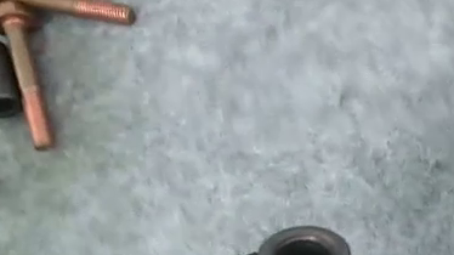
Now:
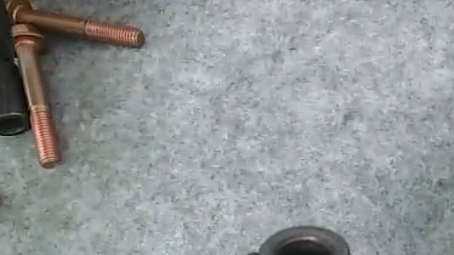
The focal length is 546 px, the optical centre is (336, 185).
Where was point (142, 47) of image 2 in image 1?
[133, 25]
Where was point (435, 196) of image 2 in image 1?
[431, 177]
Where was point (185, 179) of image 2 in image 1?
[180, 161]
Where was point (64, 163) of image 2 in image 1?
[58, 145]
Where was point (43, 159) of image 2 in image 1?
[36, 142]
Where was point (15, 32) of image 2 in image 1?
[1, 10]
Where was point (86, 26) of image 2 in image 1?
[75, 2]
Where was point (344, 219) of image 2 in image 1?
[341, 201]
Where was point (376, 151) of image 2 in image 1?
[373, 131]
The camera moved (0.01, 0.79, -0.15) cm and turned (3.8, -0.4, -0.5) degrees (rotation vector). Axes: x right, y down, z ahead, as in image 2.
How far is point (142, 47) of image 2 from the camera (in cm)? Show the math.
Same point in image 1: (133, 25)
Lens distortion: small
With the camera's turn undone = (133, 25) rotated by (-3.8, 0.4, 0.5) degrees = (142, 62)
Parallax in y = 62 − 47 = 15 px
Pixels from centre = 62 − 185 = -123 px
Depth = (focal length × move down − pixels from centre × move ahead) ÷ parallax = (546 × 0.79 − (-123) × (-0.15)) ÷ 15 = (431.34 − 18.45) ÷ 15 = 412.89 ÷ 15 = 27.5 cm
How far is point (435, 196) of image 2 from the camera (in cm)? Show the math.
Same point in image 1: (431, 177)
Lens distortion: small
With the camera's turn undone = (431, 177) rotated by (-3.8, 0.4, 0.5) degrees = (435, 214)
Parallax in y = 214 − 196 = 18 px
Pixels from centre = 214 − 185 = 29 px
Depth = (focal length × move down − pixels from centre × move ahead) ÷ parallax = (546 × 0.79 − 29 × (-0.15)) ÷ 18 = (431.34 − (-4.35)) ÷ 18 = 435.69 ÷ 18 = 24.2 cm
